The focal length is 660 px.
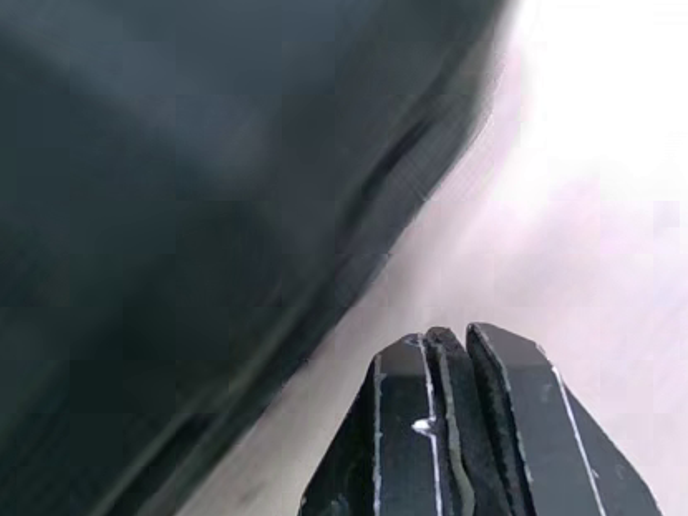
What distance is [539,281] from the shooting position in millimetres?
129

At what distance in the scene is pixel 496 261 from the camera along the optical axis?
0.129m

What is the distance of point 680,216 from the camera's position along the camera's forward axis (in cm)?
13.6

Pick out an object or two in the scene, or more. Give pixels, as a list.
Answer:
- case [106,180]

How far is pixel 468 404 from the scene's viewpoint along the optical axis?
72mm

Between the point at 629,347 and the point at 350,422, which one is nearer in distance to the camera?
the point at 350,422

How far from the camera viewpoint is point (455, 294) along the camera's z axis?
125mm

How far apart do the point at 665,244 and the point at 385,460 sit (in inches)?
3.89

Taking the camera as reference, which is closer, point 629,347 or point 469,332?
point 469,332

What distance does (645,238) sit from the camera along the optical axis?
0.134 metres

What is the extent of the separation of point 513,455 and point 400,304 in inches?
2.33

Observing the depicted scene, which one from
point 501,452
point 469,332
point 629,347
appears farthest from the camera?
point 629,347

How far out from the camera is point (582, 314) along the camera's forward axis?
127 millimetres

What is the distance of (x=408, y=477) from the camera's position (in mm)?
60

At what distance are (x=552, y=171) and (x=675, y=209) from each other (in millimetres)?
29

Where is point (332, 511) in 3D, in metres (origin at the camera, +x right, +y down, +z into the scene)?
(-0.001, 0.024, 0.061)

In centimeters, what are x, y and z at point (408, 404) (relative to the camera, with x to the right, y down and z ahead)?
(0.7, 1.6, 6.9)

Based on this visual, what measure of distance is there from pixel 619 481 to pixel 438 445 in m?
0.018
